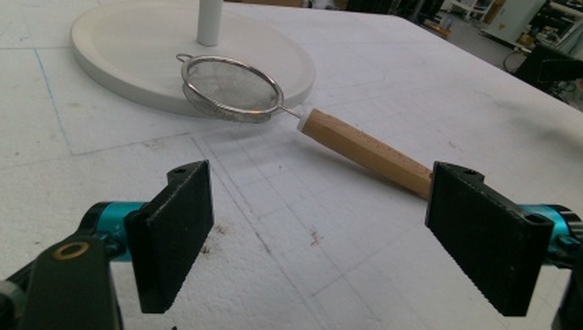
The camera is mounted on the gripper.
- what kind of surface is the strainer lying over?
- a white tabletop with drawn lines
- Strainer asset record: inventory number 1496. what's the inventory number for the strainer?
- The strainer's inventory number is 1496.
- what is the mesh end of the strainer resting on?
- the round white base
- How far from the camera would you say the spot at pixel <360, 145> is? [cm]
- 20.2 centimetres
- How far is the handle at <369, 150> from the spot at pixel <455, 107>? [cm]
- 21.4 centimetres
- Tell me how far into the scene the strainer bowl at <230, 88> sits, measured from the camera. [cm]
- 22.2 centimetres
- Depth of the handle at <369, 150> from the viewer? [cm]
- 20.1 centimetres
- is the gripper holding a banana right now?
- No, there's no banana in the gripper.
